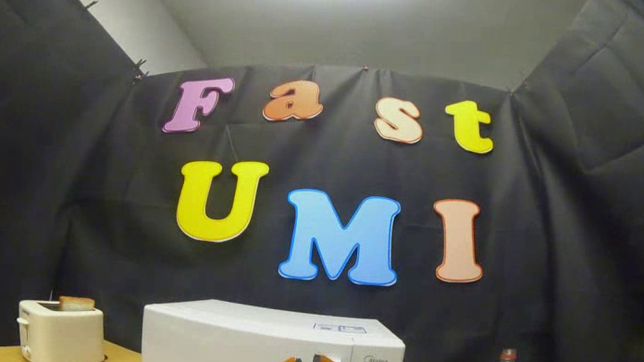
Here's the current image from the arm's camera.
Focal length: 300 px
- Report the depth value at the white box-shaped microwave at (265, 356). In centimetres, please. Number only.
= 32.7
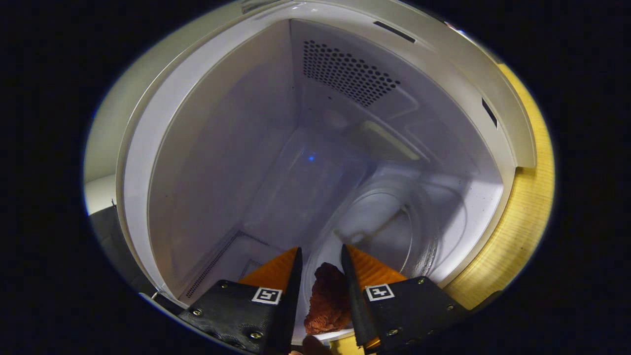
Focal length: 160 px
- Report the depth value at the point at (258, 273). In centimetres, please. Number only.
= 8.8
